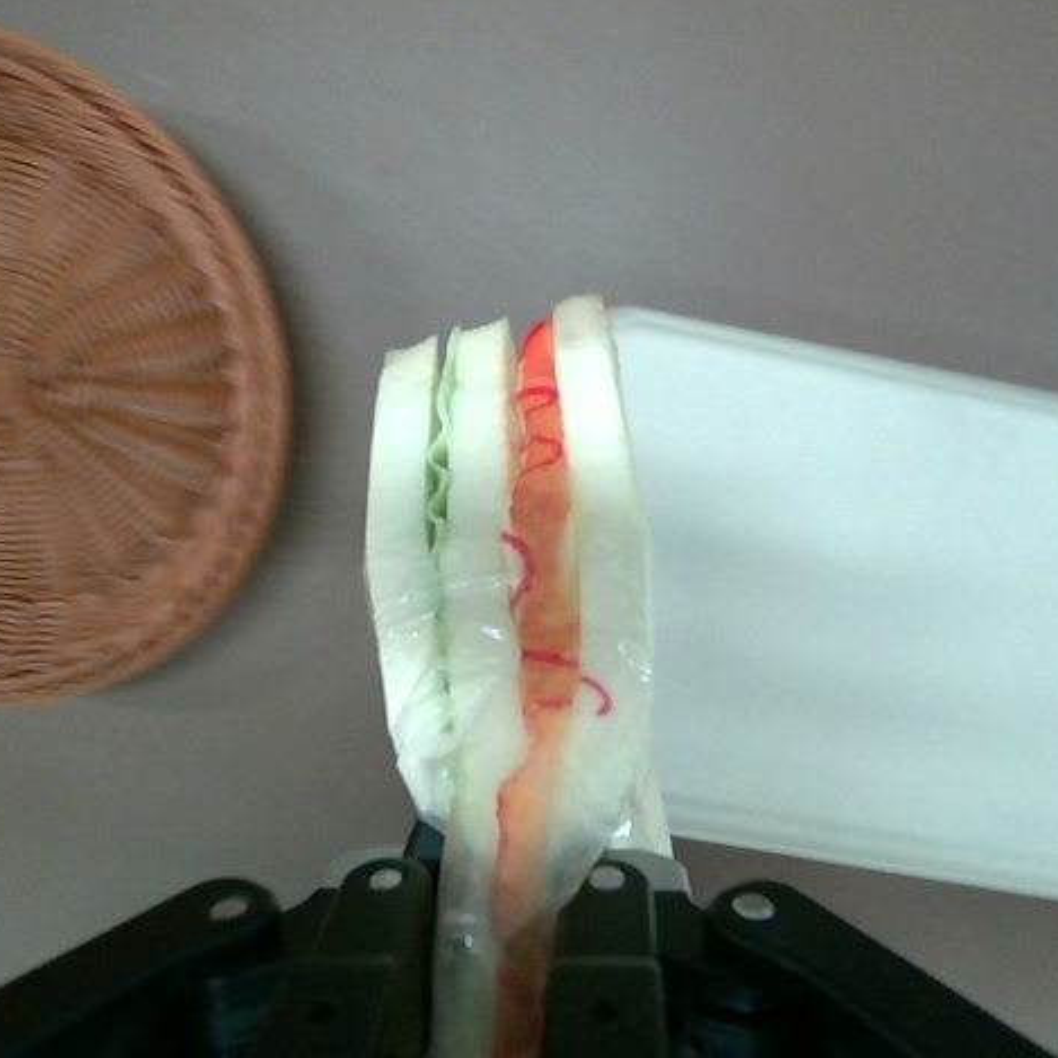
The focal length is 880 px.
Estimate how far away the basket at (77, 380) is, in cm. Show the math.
Actual size ≈ 26.8 cm
Edge pixels: (75, 66), (75, 693)
Size in the image = 693 - 66 = 627 px
Depth = focal length · actual size / size in the image = 880 · 26.8 / 627 = 37.6 cm
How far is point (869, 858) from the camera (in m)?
0.49
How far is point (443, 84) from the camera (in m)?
0.40
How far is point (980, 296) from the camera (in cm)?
42.7
